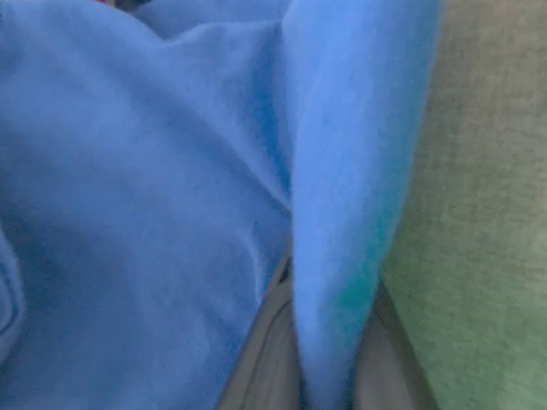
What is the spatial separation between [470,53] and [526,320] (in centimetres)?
5.8

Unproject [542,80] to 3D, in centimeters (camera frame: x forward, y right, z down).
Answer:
(6.2, 5.2, -2.4)

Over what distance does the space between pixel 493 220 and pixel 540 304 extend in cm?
1.9

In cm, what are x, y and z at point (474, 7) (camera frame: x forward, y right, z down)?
(7.1, 4.4, -4.3)

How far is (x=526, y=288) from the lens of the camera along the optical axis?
68 millimetres

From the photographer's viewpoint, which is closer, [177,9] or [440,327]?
[440,327]

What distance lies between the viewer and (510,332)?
0.236 feet

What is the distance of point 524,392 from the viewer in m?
0.071

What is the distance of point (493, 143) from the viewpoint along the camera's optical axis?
2.78 inches

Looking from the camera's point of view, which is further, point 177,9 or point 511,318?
point 177,9

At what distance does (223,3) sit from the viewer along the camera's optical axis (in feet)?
0.432

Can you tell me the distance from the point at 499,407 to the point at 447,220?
4.3 centimetres

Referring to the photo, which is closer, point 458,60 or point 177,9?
point 458,60

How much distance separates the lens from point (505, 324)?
0.072 meters

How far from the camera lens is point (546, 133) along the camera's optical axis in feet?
0.206

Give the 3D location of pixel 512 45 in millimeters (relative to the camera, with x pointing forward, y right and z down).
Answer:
(66, 49, -33)

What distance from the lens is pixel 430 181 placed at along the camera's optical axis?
0.270ft

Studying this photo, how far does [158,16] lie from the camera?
0.145 meters

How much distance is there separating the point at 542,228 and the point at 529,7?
45mm

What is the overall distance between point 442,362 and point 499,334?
1.7 centimetres
